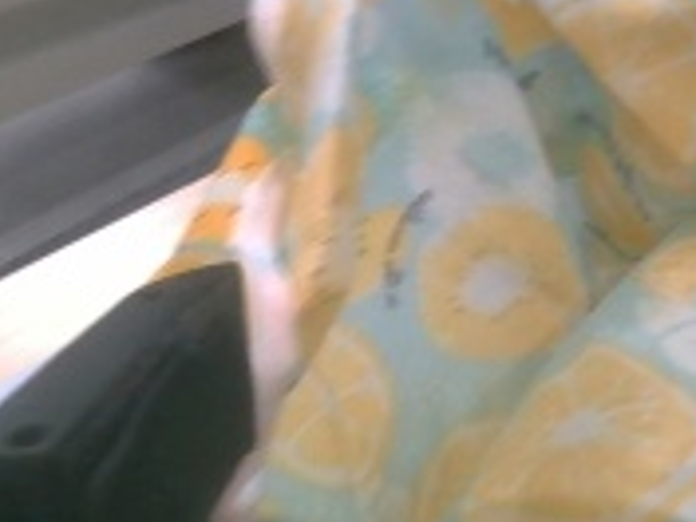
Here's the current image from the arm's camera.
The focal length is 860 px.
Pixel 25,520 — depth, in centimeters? Around 7.0 cm.
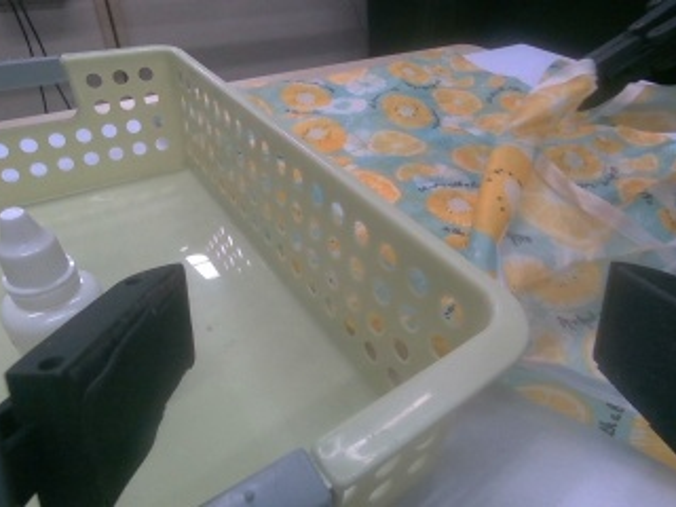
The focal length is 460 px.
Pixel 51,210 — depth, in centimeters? Around 28.5 cm.
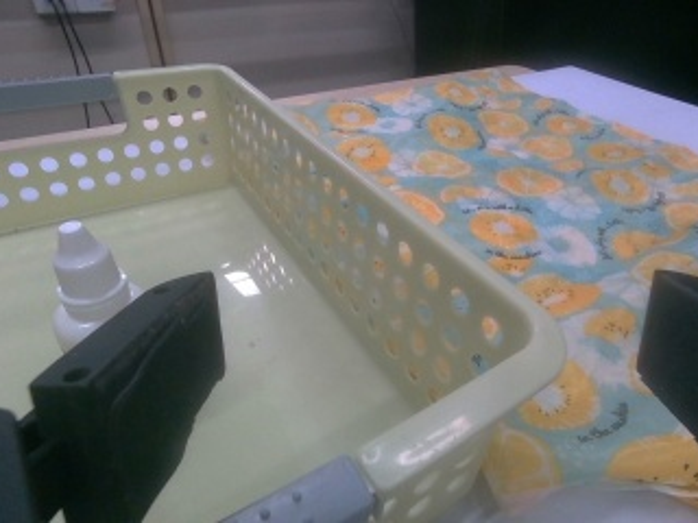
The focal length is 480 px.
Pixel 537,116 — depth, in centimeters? Around 45.9 cm.
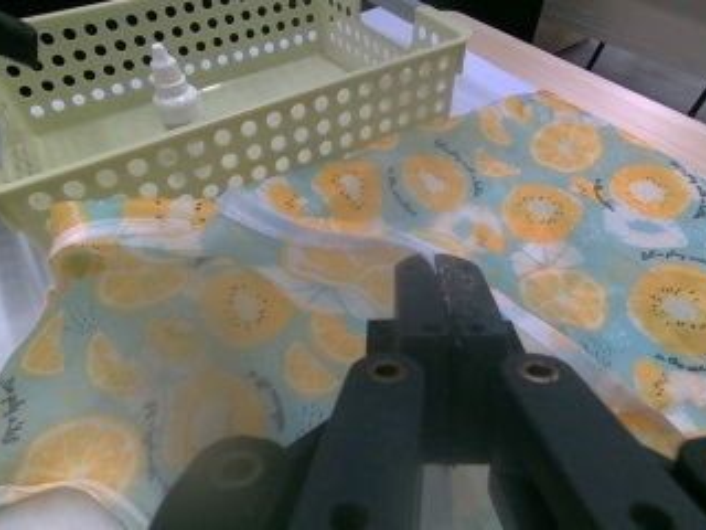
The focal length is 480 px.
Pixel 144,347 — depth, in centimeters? Around 20.6 cm.
